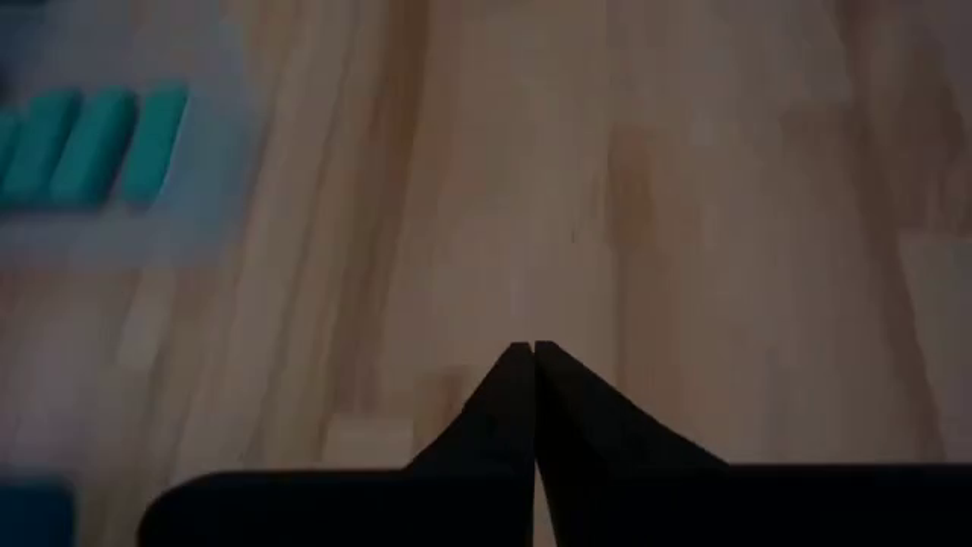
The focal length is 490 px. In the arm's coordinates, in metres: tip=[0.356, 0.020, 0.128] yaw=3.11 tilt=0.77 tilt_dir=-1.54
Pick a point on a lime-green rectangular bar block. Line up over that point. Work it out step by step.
Lime-green rectangular bar block: at (52, 113)
Where the gripper would land: (529, 435)
Error right in the picture ≈ -0.281 m
Error up in the picture ≈ 0.185 m
Picture right, in the arm's axes = (cos(yaw), sin(yaw)) = (cos(3.11), sin(3.11)) = (-1.000, 0.032)
Picture up, in the arm's axes = (-sin(yaw), cos(yaw)) = (-0.032, -1.000)
Move = error right × picture right + error up × picture up = -0.281 × (-1.000, 0.032) + 0.185 × (-0.032, -1.000) = (0.275, -0.194) m
Target = tip + move = (0.356, 0.020) + (0.275, -0.194) = (0.631, -0.174) m
Length of the move = √(0.275² + (-0.194)²) = 0.337 m
Lined up already (within 0.02 m)? 0.337 ≥ 0.02, so no
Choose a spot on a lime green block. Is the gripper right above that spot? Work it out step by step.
Lime green block: at (96, 145)
Where the gripper would land: (529, 435)
Error right in the picture ≈ -0.247 m
Error up in the picture ≈ 0.161 m
Picture right, in the arm's axes = (cos(yaw), sin(yaw)) = (cos(3.11), sin(3.11)) = (-1.000, 0.032)
Picture up, in the arm's axes = (-sin(yaw), cos(yaw)) = (-0.032, -1.000)
Move = error right × picture right + error up × picture up = -0.247 × (-1.000, 0.032) + 0.161 × (-0.032, -1.000) = (0.242, -0.169) m
Target = tip + move = (0.356, 0.020) + (0.242, -0.169) = (0.598, -0.149) m
Length of the move = √(0.242² + (-0.169)²) = 0.295 m
Lined up (within 0.02 m)? 0.295 ≥ 0.02, so no
